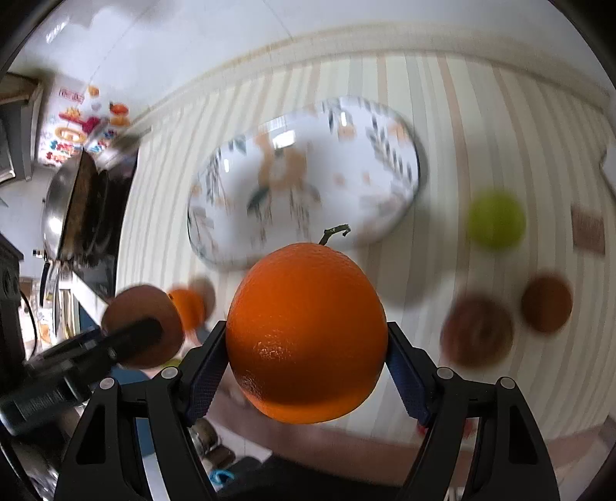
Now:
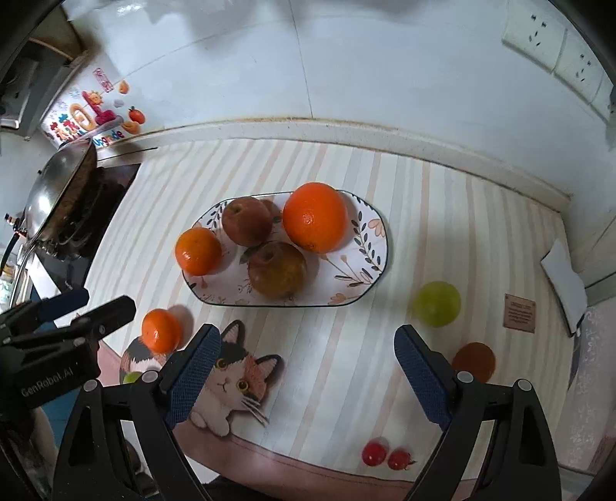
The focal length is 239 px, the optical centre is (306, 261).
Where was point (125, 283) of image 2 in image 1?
[148, 267]
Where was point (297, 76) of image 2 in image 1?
[255, 3]
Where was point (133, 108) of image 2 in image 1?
[112, 104]
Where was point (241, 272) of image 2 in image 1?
[250, 223]
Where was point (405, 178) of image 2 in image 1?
[421, 76]
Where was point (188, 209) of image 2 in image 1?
[189, 173]
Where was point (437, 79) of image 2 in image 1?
out of view
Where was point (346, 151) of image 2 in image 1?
[343, 62]
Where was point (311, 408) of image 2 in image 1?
hidden
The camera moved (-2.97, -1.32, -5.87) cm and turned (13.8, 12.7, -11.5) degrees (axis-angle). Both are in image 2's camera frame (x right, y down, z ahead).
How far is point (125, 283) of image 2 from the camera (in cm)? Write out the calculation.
Match in image 1: (148, 267)
Lens distortion: too large to triangulate
Depth ≈ 34.5 cm
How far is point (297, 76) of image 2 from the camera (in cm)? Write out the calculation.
Match in image 1: (255, 3)
Lens distortion: too large to triangulate
Depth ≈ 27.7 cm
